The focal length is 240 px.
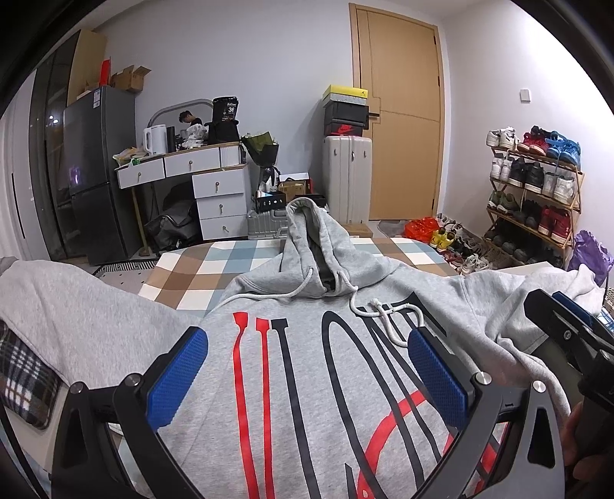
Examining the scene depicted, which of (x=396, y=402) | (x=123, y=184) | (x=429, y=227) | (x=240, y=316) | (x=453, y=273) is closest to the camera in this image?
(x=396, y=402)

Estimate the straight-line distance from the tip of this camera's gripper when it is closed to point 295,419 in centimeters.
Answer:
14.4

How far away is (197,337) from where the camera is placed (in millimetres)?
96

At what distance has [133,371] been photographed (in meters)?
0.209

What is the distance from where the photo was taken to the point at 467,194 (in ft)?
5.086

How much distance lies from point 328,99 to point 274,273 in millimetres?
1356

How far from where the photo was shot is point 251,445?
171 mm

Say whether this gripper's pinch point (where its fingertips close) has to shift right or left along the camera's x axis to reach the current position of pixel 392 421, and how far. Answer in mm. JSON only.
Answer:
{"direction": "right", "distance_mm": 89}

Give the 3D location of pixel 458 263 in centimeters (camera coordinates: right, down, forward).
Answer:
(82.8, 1.0, 110.5)

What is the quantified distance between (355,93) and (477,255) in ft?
4.174

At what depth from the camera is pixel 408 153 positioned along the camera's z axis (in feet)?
5.557

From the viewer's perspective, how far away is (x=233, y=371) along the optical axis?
251mm

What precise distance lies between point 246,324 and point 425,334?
0.257 m

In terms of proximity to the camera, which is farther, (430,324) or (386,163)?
(386,163)

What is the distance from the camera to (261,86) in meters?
1.350

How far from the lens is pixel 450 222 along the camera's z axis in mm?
1617

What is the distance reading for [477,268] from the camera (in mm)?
1065

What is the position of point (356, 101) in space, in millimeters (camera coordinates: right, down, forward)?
(305, -979, 1187)

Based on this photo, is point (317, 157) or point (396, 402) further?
point (317, 157)

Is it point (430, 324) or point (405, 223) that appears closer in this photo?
point (430, 324)

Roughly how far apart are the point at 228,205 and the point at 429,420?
4.561ft

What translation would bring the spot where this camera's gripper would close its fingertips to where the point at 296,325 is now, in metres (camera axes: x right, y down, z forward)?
(-0.014, 0.056, 0.199)

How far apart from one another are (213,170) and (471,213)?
190.6cm

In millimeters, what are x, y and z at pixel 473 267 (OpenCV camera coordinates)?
(930, 31, 1078)

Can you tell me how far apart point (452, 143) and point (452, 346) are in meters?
2.079

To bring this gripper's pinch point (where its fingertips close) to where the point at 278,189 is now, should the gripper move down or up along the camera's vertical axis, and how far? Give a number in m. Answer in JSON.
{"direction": "up", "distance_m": 0.431}

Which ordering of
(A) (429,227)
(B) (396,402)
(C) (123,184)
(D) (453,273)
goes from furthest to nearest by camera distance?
(A) (429,227) > (C) (123,184) > (D) (453,273) > (B) (396,402)
